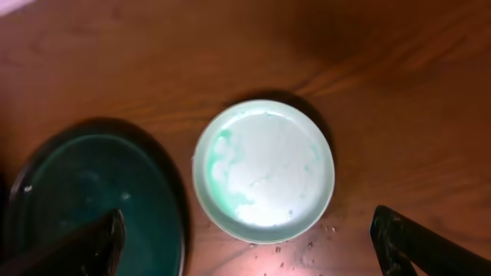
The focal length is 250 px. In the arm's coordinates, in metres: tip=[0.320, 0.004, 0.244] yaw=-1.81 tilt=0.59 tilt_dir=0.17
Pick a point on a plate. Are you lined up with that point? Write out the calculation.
Plate: at (264, 170)
Where the gripper would land: (291, 182)
Error right in the picture ≈ -0.035 m
Error up in the picture ≈ 0.014 m
Picture right, in the arm's axes = (cos(yaw), sin(yaw)) = (cos(-1.81), sin(-1.81)) = (-0.237, -0.972)
Picture up, in the arm's axes = (-sin(yaw), cos(yaw)) = (0.972, -0.237)
Move = error right × picture right + error up × picture up = -0.035 × (-0.237, -0.972) + 0.014 × (0.972, -0.237) = (0.022, 0.031) m
Goal = tip + move = (0.320, 0.004) + (0.022, 0.031) = (0.342, 0.035) m
Length of the move = √(0.022² + 0.031²) = 0.038 m
Lined up (within 0.02 m)? 0.038 ≥ 0.02, so no
